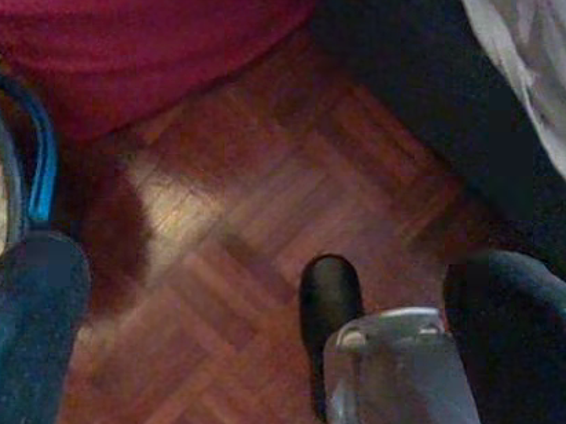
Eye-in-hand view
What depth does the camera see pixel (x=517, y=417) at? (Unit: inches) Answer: 3.2
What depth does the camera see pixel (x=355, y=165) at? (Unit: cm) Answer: 65.2
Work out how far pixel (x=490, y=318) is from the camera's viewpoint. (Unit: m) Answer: 0.089
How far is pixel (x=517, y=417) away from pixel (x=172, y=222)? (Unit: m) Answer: 0.577
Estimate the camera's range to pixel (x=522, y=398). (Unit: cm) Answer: 7.9
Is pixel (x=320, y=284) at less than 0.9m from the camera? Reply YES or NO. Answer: YES.
